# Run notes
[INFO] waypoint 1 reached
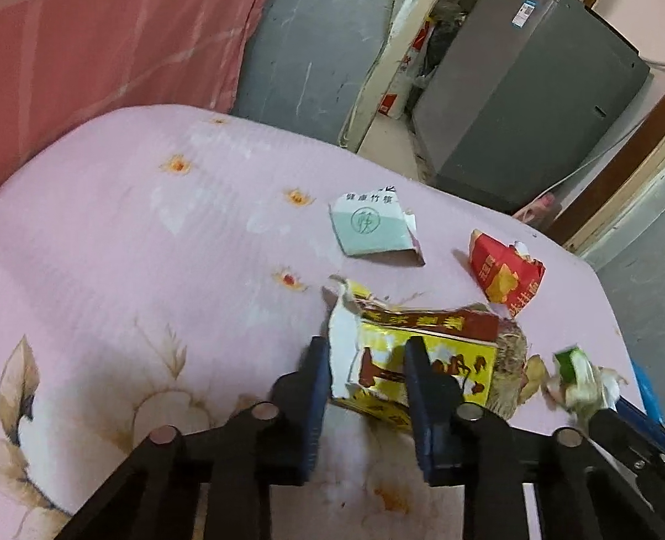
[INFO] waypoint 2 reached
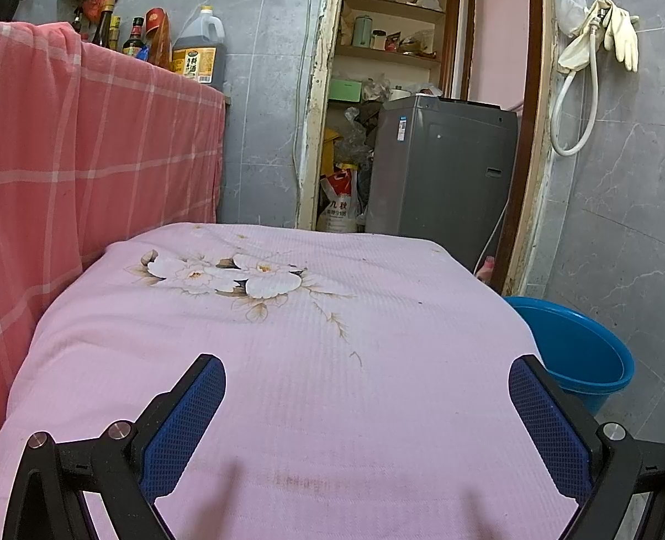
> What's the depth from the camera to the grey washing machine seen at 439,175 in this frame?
That's 1.242 metres.
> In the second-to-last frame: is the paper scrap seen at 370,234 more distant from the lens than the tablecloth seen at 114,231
yes
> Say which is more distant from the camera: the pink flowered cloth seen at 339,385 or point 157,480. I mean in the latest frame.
The farther one is the pink flowered cloth seen at 339,385.
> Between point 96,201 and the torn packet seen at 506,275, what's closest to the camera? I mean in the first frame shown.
Point 96,201 is nearer.
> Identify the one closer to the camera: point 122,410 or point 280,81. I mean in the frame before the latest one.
Point 122,410, it seems.
